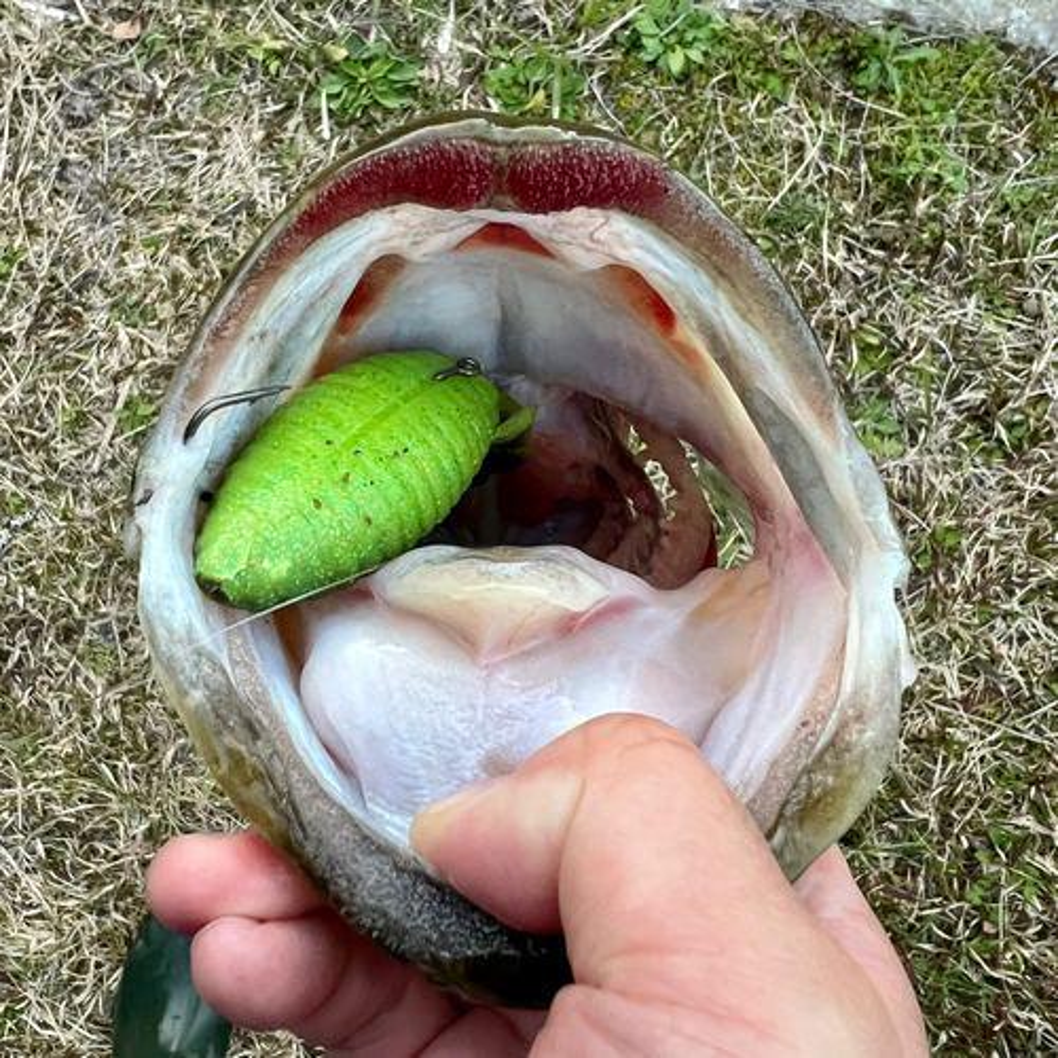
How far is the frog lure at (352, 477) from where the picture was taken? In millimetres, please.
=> Looks like 235 mm.
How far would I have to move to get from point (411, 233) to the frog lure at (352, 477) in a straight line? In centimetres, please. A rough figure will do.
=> About 3 cm apart.
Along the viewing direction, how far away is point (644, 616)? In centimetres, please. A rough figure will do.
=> Around 26 cm.
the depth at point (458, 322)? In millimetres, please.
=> It's 265 mm away.
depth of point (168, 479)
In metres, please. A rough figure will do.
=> 0.23 m or so.
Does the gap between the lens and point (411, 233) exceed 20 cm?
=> Yes.
